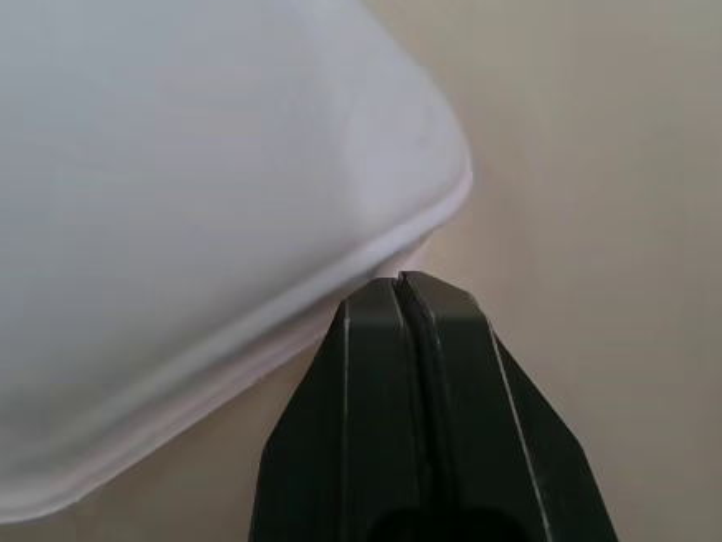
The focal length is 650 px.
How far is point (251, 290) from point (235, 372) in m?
0.011

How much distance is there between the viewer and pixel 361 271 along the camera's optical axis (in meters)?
0.086

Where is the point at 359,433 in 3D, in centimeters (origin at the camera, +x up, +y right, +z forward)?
(-1.5, 0.0, 6.0)

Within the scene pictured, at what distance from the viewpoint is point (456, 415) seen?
0.201ft

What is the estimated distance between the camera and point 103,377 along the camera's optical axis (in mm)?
73

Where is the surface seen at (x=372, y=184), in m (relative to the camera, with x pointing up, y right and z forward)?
(0.012, 0.002, 0.092)

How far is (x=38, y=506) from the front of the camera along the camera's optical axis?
0.072 metres

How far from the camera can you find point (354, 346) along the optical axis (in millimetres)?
68

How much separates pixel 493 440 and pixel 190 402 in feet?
0.130

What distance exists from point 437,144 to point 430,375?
0.148ft

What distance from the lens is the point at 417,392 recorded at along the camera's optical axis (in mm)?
65

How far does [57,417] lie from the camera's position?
71mm

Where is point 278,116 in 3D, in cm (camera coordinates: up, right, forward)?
(2.2, -1.2, 9.2)

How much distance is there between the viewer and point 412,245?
9.4 cm

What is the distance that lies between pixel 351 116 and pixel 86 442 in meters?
0.056

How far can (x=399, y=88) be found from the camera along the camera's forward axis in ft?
0.330

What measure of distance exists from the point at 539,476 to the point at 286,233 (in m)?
0.044
